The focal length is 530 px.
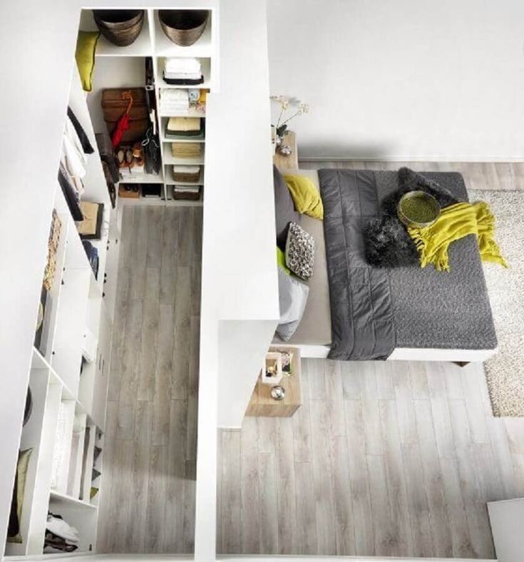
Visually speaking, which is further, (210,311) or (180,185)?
(180,185)

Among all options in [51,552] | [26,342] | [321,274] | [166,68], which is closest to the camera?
[26,342]

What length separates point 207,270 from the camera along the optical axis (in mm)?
2043

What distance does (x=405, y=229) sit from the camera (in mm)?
3371

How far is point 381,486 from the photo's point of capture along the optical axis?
321 centimetres

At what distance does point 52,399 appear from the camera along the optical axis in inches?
85.3

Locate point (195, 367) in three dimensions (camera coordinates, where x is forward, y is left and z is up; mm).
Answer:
(3430, 428, -559)

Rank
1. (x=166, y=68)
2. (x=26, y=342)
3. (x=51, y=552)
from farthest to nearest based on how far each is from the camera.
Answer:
(x=166, y=68), (x=51, y=552), (x=26, y=342)

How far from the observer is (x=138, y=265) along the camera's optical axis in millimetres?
3721

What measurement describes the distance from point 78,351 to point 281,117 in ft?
7.26

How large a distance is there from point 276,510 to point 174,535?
60 centimetres

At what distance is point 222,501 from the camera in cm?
312

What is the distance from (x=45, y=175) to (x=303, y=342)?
174 centimetres

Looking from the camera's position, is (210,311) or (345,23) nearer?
(210,311)

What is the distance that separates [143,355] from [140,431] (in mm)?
483

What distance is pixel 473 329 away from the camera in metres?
3.20

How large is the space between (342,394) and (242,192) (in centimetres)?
177

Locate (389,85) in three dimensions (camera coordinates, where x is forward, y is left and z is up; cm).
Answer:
(362, -87, 133)

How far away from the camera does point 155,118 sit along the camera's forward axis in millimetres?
3057

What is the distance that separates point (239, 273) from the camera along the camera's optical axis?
2.05 meters

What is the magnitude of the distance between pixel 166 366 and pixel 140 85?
1.72m

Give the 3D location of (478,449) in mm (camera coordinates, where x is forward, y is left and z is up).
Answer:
(3344, -1359, -1060)

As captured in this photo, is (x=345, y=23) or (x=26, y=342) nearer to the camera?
(x=26, y=342)
